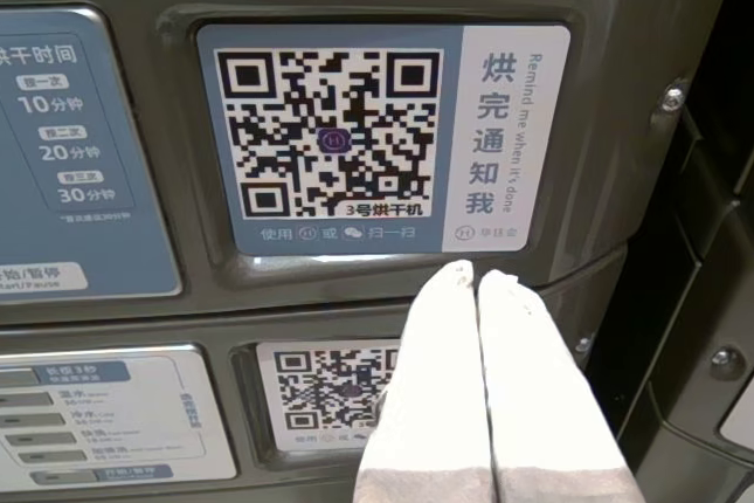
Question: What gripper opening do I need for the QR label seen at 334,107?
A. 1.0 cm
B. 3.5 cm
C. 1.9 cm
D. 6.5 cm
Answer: D

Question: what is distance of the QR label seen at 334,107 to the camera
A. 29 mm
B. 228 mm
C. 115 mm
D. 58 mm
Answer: B

